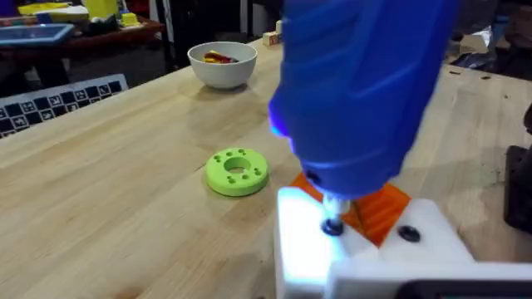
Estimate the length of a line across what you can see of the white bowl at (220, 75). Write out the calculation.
Real size ≈ 13.1 cm
Edge pixels: (191, 65), (254, 65)
Size in pixels = 254 − 191 = 63 px
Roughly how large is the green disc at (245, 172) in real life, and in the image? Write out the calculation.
Real size ≈ 8.5 cm
Edge pixels: (206, 172), (268, 172)
Size in pixels = 268 − 206 = 62 px
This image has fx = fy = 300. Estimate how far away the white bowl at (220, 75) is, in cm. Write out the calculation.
Depth = focal length × real size / size in pixels = 300 × 13.1 / 63 = 62.4 cm
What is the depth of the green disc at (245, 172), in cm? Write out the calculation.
Depth = focal length × real size / size in pixels = 300 × 8.5 / 62 = 41.1 cm
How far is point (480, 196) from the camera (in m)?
0.422
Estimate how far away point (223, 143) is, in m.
0.507
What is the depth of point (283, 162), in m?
0.469
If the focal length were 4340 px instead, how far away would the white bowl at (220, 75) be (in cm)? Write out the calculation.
Depth = focal length × real size / size in pixels = 4340 × 13.1 / 63 = 902.4 cm
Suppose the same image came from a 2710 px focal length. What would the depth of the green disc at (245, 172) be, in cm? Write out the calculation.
Depth = focal length × real size / size in pixels = 2710 × 8.5 / 62 = 371.5 cm
